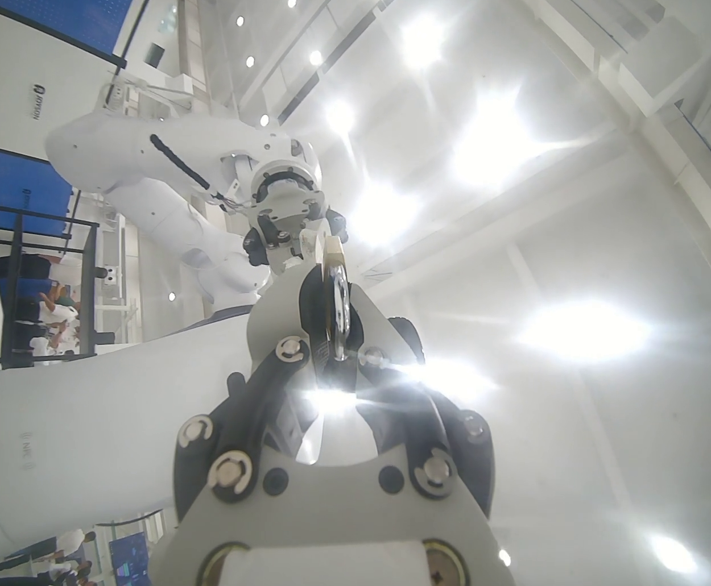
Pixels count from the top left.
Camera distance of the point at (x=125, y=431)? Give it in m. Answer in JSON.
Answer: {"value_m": 0.313}
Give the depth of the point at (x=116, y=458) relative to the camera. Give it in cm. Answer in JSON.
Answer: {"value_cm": 29.7}
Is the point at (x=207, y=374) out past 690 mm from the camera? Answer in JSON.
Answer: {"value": false}
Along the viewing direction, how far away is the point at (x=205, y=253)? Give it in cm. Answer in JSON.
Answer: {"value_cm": 50.4}
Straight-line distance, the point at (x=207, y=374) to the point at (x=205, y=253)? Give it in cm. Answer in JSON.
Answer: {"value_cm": 24.5}
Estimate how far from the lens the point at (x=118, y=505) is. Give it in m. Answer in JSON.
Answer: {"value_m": 0.294}
